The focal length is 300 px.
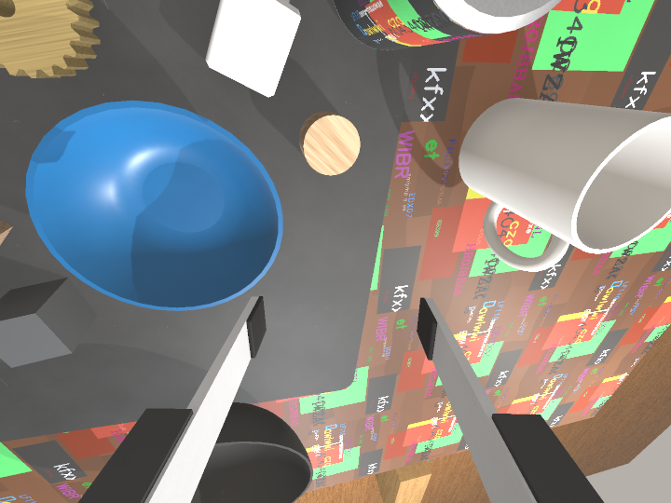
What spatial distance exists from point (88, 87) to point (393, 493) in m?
2.519

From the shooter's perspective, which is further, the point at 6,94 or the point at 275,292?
the point at 275,292

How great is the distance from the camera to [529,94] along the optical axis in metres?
0.230

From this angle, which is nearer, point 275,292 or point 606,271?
point 275,292

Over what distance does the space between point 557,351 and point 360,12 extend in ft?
1.694

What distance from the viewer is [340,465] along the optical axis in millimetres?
479

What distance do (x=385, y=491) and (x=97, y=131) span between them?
2.736 metres

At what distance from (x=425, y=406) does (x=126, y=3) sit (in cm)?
52.4

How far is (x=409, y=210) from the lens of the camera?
260mm

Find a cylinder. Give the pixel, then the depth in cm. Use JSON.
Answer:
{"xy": [329, 142], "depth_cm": 19.0}

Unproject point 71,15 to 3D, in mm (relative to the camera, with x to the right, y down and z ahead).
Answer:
(-123, -110, 137)

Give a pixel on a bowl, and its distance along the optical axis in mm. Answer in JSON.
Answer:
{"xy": [154, 205], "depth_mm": 206}

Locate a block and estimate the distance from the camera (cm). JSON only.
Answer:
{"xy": [42, 321], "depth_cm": 19.3}

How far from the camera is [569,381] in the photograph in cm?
50.7

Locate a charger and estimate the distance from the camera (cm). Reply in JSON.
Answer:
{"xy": [253, 41], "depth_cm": 16.1}

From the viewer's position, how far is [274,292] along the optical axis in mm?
272

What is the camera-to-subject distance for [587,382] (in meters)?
0.525

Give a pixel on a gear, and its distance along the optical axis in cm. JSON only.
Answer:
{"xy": [46, 37], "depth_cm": 13.9}

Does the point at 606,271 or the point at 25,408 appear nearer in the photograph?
the point at 25,408

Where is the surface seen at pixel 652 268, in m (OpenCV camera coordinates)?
(0.418, 0.023, 0.388)

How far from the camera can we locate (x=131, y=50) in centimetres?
16.5

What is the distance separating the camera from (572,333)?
0.427 meters

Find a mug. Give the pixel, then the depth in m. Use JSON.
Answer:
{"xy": [558, 169], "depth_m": 0.162}
